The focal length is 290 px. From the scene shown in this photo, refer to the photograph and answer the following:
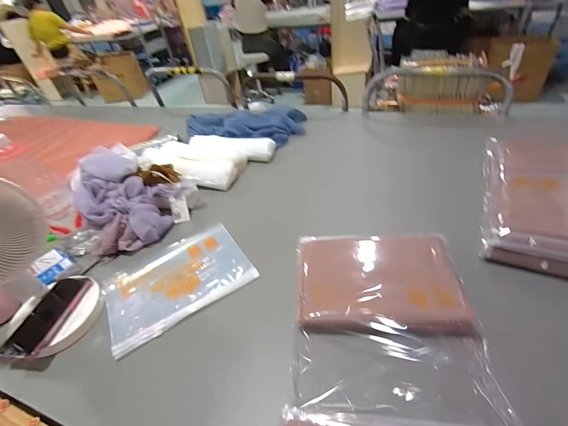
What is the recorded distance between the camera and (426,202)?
2.320ft

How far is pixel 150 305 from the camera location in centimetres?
59.5

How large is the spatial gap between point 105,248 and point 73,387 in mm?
301

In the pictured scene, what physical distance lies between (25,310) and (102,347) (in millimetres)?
205

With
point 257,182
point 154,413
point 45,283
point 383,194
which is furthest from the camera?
point 257,182

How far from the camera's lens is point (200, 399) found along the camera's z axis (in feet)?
1.630

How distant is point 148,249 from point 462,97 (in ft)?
3.785

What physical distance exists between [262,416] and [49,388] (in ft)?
1.170

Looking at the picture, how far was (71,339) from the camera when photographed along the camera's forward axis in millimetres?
546

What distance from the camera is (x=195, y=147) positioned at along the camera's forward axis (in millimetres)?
959

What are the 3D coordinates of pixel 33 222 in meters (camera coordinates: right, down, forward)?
(-0.441, 0.017, 0.510)

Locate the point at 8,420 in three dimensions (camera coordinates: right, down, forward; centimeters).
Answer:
(-45.1, 34.0, 47.5)

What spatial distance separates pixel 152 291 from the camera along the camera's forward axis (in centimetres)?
62.2

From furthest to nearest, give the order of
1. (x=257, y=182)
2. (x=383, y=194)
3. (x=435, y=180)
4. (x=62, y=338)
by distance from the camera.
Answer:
(x=257, y=182) > (x=383, y=194) > (x=435, y=180) > (x=62, y=338)

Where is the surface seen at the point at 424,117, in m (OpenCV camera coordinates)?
(0.546, -0.371, 1.130)

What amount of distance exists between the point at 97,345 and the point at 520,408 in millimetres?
685

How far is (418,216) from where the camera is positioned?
706 millimetres

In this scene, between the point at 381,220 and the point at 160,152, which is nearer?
the point at 381,220

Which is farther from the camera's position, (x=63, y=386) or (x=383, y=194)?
(x=383, y=194)

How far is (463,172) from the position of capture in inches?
27.28

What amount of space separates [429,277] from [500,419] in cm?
20.4

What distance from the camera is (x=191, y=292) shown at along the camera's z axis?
0.605m

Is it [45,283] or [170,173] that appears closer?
[45,283]
